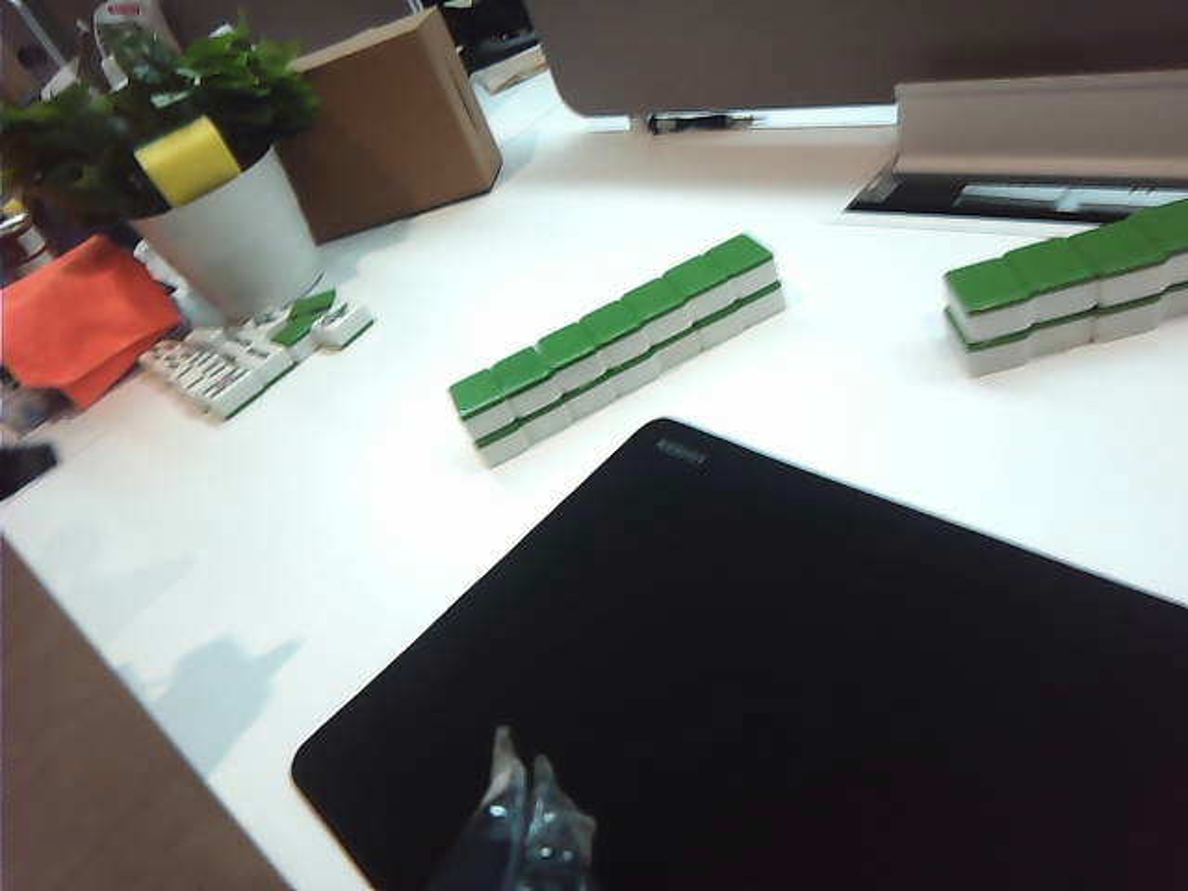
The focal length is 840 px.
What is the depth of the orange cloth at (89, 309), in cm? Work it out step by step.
True size ~ 15.9 cm
Edge pixels: (13, 376), (142, 264)
Size in the image = sqrt((142 - 13)**2 + (376 - 264)**2) = 171 px
Distance = focal length * true size / size in the image = 840 * 15.9 / 171 = 78.1 cm
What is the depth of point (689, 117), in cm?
88.3
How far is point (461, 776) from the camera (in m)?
0.38
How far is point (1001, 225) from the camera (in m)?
0.57
